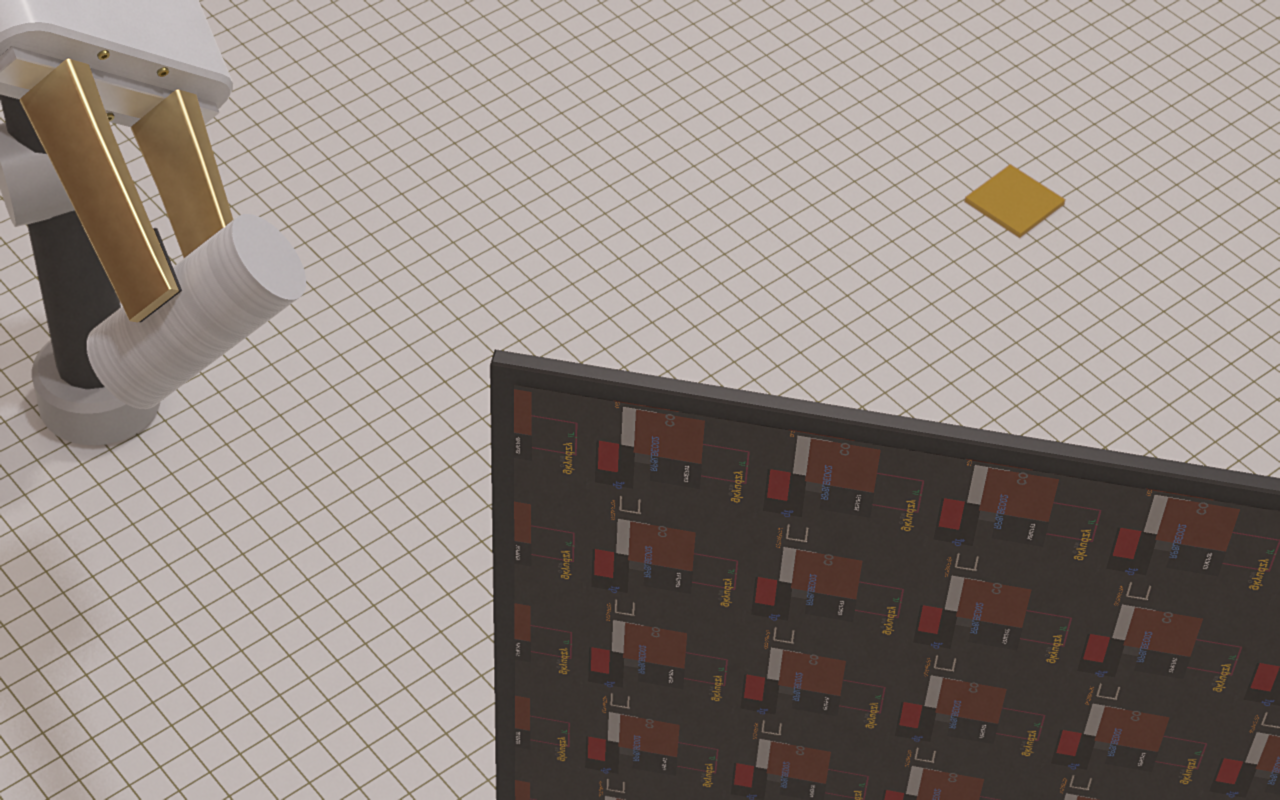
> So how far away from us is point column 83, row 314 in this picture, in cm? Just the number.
134.3
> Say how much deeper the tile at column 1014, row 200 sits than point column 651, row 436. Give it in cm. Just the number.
66.3
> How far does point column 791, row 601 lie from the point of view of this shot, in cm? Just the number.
95.4
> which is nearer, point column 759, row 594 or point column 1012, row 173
point column 759, row 594
